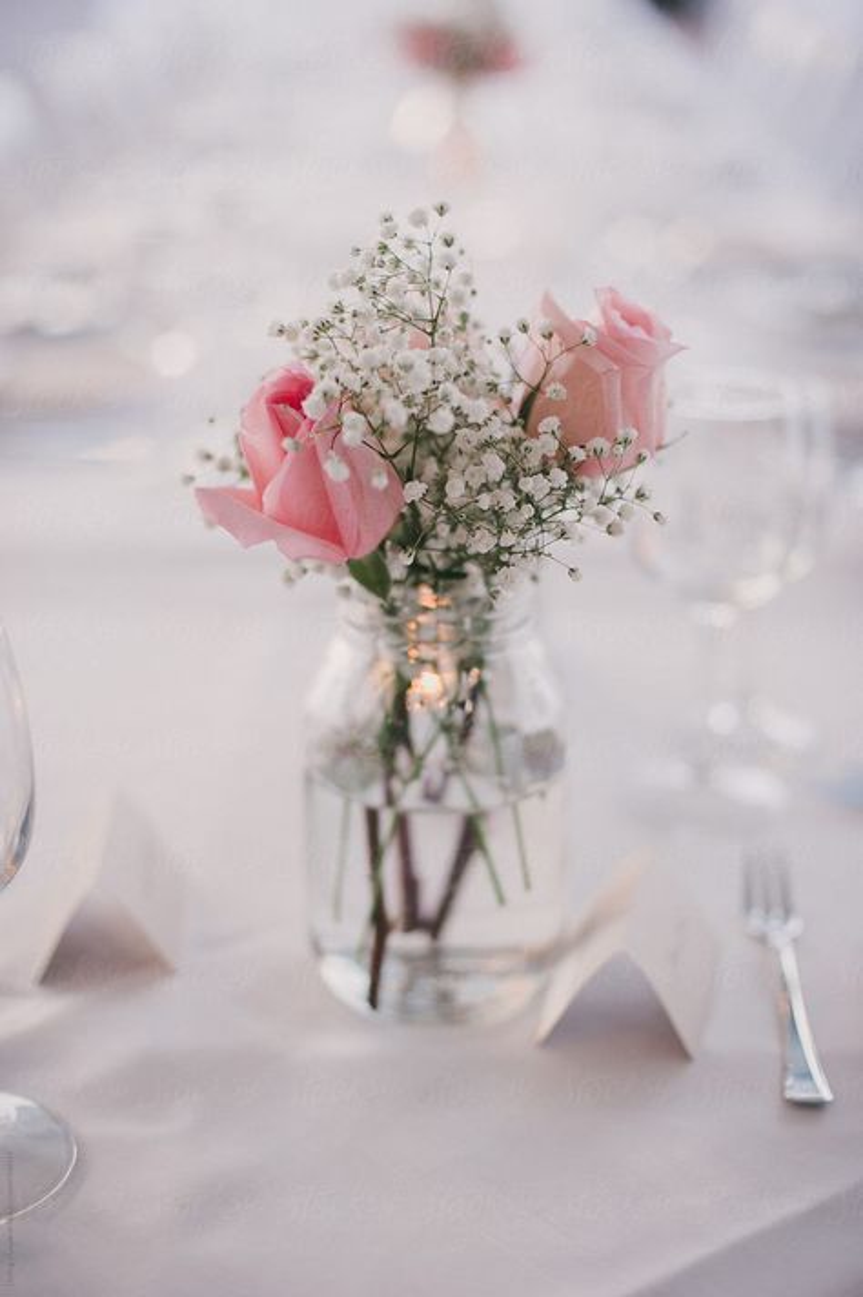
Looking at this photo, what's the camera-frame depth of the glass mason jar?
71.9cm
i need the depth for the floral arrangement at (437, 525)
67.2cm
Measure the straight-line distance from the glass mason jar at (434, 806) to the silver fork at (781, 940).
13.4cm
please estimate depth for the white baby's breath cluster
63.2cm
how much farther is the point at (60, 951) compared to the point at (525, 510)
10.4cm
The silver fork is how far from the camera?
76.1cm
